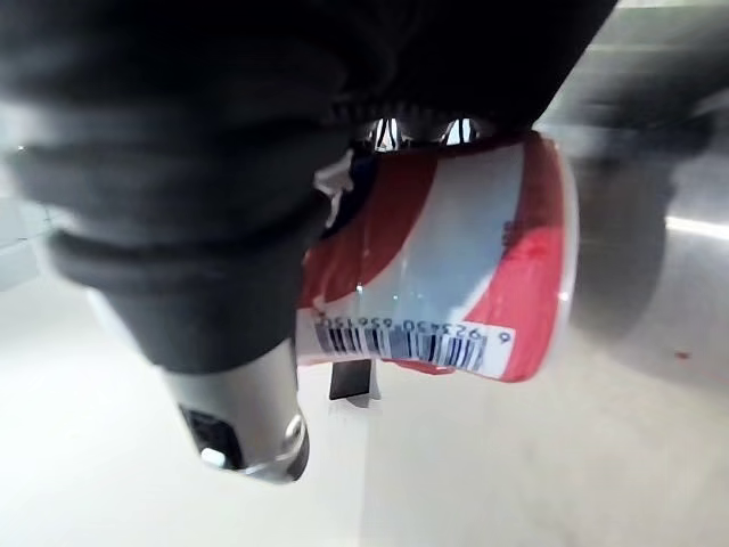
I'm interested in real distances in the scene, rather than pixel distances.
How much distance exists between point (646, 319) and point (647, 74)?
2.05 inches

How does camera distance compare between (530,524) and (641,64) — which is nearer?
(641,64)

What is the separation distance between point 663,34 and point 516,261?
0.172ft

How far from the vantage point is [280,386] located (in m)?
0.076

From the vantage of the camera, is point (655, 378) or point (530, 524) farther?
point (530, 524)

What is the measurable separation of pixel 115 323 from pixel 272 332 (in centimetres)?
2.7

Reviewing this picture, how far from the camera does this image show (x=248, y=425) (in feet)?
0.245

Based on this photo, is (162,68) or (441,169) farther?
(441,169)

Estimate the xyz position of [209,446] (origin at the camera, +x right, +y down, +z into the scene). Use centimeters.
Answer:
(-3.2, 3.5, 7.6)

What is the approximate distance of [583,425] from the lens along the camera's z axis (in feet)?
0.287

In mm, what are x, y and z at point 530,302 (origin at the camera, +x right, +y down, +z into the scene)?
(39, 3, 76)

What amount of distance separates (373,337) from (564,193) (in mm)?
54

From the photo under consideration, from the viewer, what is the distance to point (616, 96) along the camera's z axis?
0.081 metres

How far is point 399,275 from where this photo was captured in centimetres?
8.3

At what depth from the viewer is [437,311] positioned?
8.2 cm

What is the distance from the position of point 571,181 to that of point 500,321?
0.035m

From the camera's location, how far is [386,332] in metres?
0.085

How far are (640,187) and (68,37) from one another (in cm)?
10.3

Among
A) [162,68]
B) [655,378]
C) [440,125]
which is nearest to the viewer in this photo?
[162,68]

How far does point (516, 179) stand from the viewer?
0.078 m

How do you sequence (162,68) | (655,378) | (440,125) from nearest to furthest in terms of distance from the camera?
1. (162,68)
2. (655,378)
3. (440,125)

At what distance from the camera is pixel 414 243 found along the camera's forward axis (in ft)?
0.271

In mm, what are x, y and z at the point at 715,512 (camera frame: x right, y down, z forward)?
(66, 41, 61)
